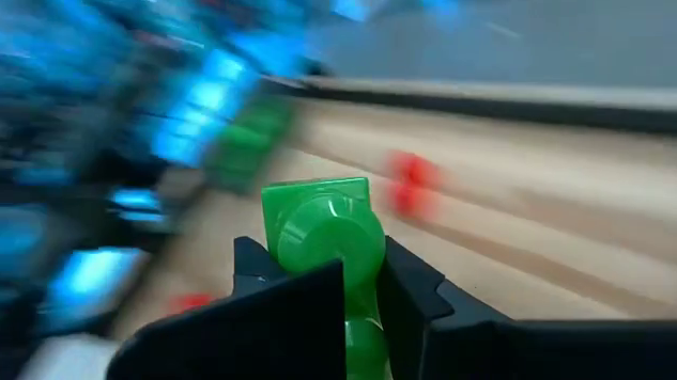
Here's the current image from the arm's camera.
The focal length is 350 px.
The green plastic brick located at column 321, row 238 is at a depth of 0.084 meters.
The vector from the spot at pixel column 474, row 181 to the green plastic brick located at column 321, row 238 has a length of 0.305 meters.
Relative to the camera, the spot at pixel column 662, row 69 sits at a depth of 1.092 meters.
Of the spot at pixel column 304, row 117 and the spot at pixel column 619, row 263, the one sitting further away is the spot at pixel column 304, row 117.
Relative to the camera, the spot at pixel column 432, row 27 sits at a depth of 1.893 meters.
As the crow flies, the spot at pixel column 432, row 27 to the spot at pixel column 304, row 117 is 1.607 meters.
